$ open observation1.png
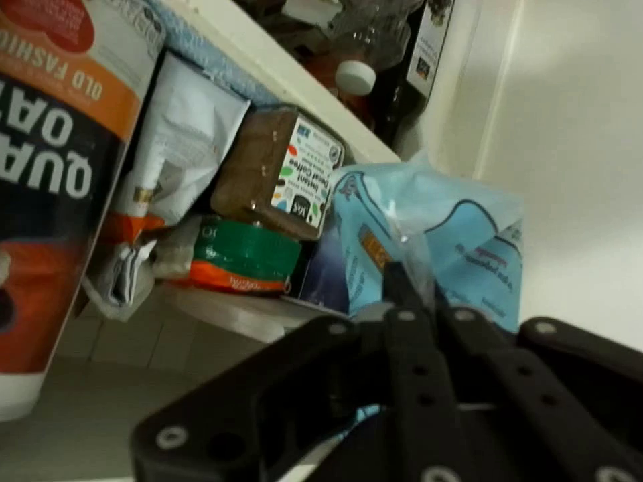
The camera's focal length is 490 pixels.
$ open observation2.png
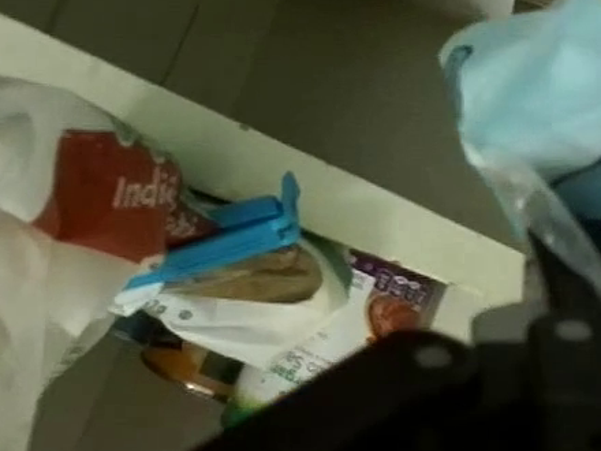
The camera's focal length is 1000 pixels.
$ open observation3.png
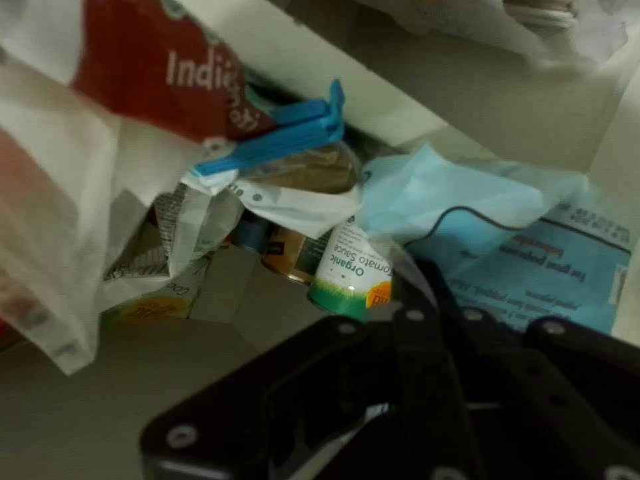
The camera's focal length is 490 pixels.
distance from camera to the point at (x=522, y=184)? 14.8 cm
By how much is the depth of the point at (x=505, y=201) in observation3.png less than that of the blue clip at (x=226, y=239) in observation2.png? 15.3 cm
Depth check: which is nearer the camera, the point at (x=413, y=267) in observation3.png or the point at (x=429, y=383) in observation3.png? the point at (x=429, y=383) in observation3.png
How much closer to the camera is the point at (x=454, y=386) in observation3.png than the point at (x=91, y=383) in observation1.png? 36.8 cm
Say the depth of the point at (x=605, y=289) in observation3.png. 16.2 cm
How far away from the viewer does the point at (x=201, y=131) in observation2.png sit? 29.3 cm
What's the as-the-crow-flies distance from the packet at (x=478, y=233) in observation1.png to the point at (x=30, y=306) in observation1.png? 21.7 cm
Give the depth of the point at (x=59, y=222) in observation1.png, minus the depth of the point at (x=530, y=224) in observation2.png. 9.1 cm
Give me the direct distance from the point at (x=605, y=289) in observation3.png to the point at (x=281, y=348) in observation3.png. 11.6 cm
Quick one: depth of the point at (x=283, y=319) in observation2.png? 36.8 cm
